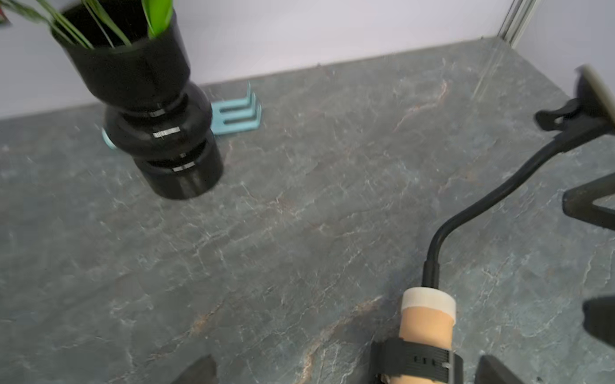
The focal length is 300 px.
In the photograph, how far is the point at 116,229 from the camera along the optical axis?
0.368 metres

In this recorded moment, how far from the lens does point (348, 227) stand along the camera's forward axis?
0.361m

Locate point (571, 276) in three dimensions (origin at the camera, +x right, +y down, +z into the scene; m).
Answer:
(0.316, 0.095, 0.320)

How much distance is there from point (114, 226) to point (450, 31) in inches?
27.71

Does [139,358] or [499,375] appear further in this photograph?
[139,358]

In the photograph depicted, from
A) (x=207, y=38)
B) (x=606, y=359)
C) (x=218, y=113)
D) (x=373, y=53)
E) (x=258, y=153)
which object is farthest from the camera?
(x=373, y=53)

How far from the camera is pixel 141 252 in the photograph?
35.1cm

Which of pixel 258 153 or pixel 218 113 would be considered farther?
pixel 218 113

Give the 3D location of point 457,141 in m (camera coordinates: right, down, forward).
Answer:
(0.236, -0.074, 0.447)

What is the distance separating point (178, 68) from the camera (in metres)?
0.304

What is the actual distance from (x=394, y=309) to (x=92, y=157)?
42.7cm

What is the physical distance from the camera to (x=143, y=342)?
29.7cm

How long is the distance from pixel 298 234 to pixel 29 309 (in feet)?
0.889

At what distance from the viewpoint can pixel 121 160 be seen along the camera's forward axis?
43.0 cm

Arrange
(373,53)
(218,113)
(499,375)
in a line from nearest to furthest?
(499,375) < (218,113) < (373,53)

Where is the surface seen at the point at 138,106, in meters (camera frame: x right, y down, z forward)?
(-0.155, -0.074, 0.299)

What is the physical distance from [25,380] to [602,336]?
414 millimetres

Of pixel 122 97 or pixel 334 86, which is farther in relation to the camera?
pixel 334 86

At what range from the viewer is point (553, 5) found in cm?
55.1

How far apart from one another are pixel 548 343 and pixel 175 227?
0.428 meters

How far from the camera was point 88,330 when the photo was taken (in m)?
0.306

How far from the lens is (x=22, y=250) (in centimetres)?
35.7

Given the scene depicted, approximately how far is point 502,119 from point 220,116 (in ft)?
1.515
